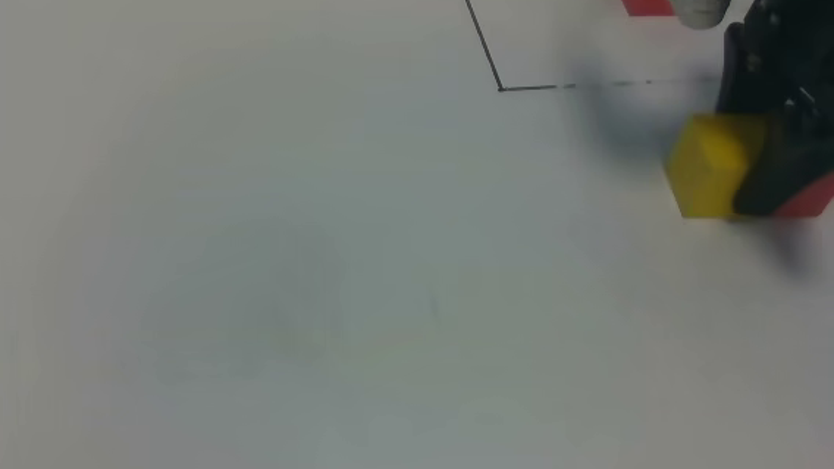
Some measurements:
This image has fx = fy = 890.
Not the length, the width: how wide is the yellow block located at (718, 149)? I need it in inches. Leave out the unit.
1.6
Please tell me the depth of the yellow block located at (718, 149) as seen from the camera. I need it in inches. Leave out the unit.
18.1
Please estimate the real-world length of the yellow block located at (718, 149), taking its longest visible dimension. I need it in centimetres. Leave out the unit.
5.6
